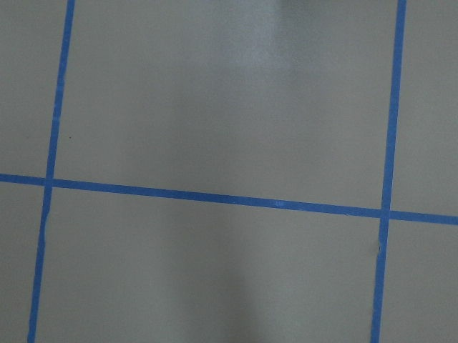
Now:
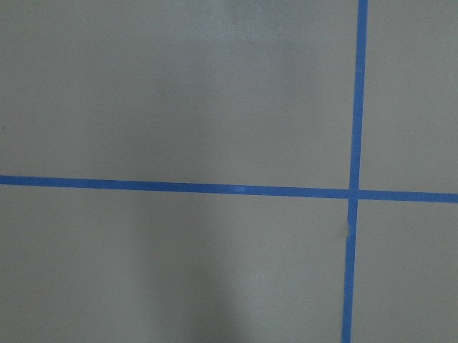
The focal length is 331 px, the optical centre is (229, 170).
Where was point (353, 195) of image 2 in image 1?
[385, 215]
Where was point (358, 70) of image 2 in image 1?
[393, 100]
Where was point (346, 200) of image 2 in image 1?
[378, 219]
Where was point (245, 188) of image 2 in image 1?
[283, 203]
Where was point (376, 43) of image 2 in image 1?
[410, 77]
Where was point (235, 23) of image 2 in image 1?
[281, 54]
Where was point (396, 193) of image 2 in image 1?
[425, 215]
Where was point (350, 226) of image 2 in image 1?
[381, 244]
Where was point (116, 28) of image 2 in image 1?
[175, 55]
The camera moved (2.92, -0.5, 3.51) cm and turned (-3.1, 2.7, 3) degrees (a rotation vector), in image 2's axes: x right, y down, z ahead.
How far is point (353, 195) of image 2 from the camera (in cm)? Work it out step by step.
Match in image 1: (385, 215)
Lens distortion: small
Without the rotation = (385, 215) rotated by (3.1, -2.7, -3) degrees = (367, 189)
Disparity in x = 367 − 353 = 14 px
Pixels from centre = 367 − 229 = 138 px
Depth = (focal length × move right − pixels from centre × move ahead) / disparity = (331 × 2.92 − 138 × 3.51) / 14 = (966.52 − 484.38) / 14 = 482.14 / 14 = 34.4 cm
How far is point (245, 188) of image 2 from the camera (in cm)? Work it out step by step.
Match in image 1: (283, 203)
Lens distortion: small
Without the rotation = (283, 203) rotated by (3.1, -2.7, -3) degrees = (268, 182)
Disparity in x = 268 − 245 = 23 px
Pixels from centre = 268 − 229 = 39 px
Depth = (focal length × move right − pixels from centre × move ahead) / disparity = (331 × 2.92 − 39 × 3.51) / 23 = (966.52 − 136.89) / 23 = 829.63 / 23 = 36.1 cm
